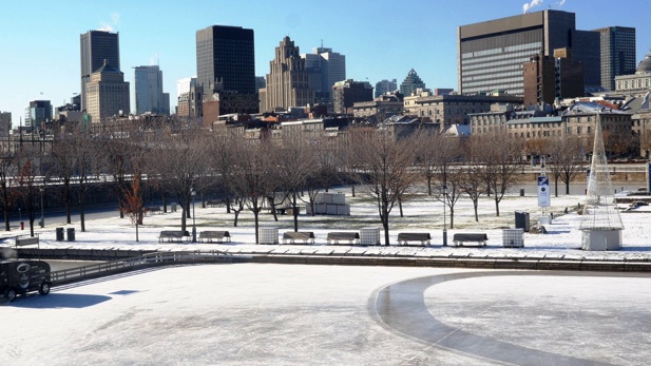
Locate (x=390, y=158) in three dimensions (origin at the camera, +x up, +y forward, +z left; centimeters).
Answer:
(153, 5238, -413)

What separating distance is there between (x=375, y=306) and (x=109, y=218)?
47.6 metres

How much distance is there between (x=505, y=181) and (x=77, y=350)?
48295 mm

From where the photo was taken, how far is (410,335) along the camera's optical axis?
2479cm

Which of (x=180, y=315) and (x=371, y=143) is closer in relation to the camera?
(x=180, y=315)

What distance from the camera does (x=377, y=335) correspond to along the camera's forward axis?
81.7ft

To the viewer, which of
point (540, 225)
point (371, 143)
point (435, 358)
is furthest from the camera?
point (371, 143)

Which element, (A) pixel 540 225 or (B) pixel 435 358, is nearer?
(B) pixel 435 358

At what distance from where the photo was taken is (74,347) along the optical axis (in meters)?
24.7

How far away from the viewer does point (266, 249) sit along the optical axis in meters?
45.6

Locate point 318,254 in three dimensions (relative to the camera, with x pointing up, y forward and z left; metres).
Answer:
(-3.67, 42.50, 0.38)

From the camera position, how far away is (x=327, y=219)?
210 ft

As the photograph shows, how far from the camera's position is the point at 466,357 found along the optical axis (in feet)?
73.5

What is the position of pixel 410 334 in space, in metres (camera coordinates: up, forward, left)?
(-4.56, 24.91, -2.56)

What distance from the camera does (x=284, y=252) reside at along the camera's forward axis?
43.7 metres

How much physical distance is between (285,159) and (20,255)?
23.8m

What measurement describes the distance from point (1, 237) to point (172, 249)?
17.5 m

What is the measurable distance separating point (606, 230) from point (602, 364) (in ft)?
66.3

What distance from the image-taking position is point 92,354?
23.8 metres

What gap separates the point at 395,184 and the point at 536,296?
21901 mm

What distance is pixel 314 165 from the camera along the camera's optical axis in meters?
78.5

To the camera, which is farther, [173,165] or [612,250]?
[173,165]

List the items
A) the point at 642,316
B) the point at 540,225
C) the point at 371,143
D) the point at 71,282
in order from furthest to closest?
the point at 371,143
the point at 540,225
the point at 71,282
the point at 642,316
